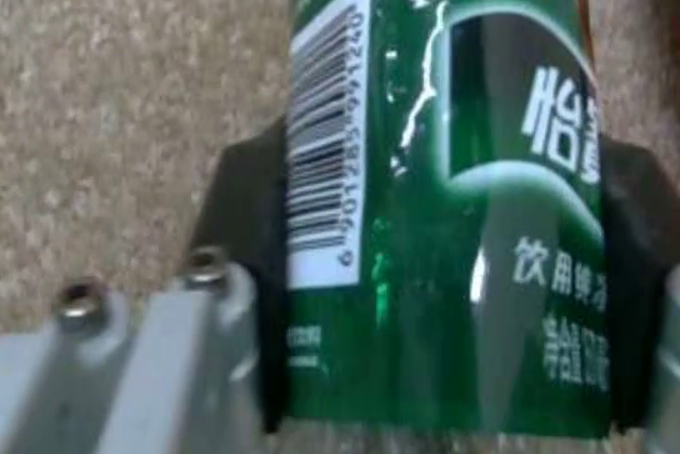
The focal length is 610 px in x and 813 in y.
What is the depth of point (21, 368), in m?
0.072
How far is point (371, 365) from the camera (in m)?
0.083
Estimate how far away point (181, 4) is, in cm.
13.7
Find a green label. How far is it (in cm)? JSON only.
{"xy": [448, 248], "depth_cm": 8.3}
